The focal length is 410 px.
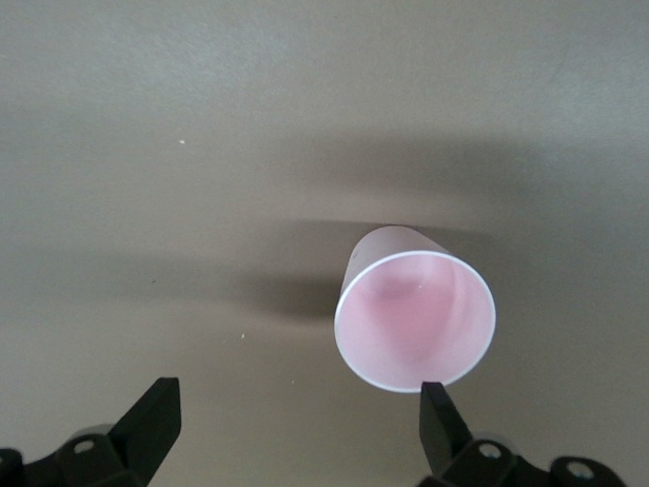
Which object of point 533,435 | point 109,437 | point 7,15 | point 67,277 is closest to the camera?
point 109,437

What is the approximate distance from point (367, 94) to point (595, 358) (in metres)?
0.251

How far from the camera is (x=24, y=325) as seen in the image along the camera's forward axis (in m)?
0.292

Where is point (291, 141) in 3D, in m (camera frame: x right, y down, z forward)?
(-0.020, -0.062, 0.251)

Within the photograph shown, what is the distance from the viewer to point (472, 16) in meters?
0.229

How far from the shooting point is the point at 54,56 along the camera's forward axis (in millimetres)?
238

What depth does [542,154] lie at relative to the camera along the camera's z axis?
0.251 meters

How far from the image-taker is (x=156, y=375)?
30.4 centimetres

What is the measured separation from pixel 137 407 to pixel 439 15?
24.1 centimetres

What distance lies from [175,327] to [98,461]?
0.646ft

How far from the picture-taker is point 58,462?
101mm

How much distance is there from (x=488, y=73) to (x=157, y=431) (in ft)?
0.801

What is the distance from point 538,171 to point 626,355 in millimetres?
158

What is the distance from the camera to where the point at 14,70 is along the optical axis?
24.1 cm

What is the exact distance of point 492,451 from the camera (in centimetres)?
10.4

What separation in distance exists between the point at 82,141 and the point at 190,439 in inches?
9.18

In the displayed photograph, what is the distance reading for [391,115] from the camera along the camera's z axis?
245mm

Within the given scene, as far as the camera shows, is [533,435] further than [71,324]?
Yes

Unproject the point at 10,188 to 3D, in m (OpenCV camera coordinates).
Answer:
(-0.202, -0.036, 0.262)

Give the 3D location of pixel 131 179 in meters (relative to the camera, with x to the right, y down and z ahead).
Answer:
(-0.123, -0.041, 0.260)

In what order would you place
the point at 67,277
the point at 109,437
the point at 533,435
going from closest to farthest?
the point at 109,437 → the point at 67,277 → the point at 533,435

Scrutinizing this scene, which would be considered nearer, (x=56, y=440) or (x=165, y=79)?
(x=165, y=79)

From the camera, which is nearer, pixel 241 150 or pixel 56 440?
pixel 241 150
